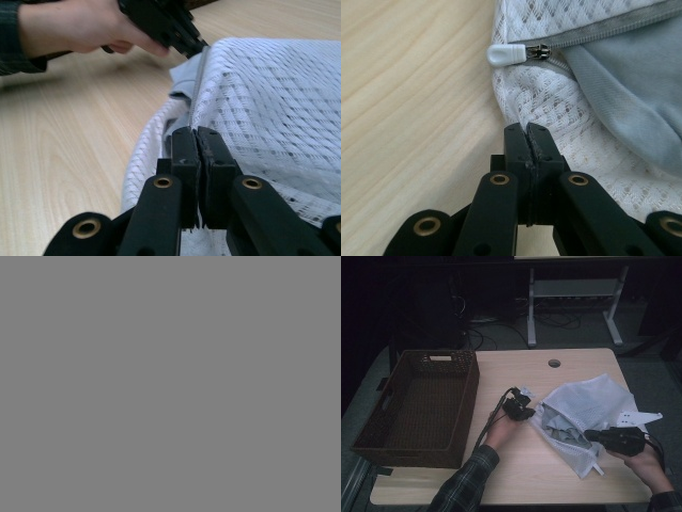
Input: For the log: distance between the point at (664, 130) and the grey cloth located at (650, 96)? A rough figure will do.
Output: Approx. 16 millimetres
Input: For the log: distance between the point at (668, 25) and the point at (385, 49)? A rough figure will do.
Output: Approx. 149 millimetres
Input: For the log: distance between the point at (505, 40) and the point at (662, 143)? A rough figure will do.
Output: Approx. 82 millimetres
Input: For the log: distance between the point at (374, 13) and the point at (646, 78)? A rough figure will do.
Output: Approx. 165 millimetres
